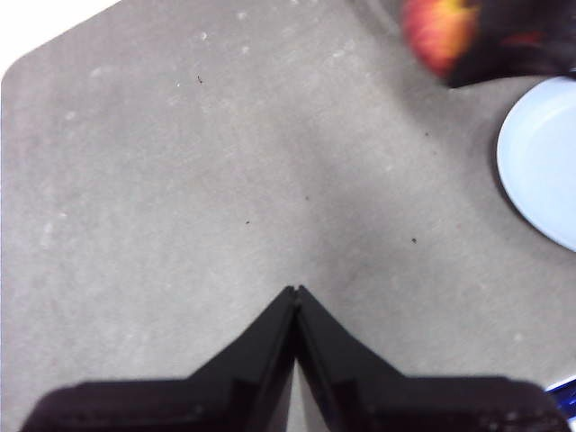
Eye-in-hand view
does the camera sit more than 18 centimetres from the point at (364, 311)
yep

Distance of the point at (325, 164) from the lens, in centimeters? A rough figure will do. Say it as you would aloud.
forty-six centimetres

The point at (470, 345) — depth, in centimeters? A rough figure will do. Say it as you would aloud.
thirty-five centimetres

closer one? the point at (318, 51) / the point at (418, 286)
the point at (418, 286)

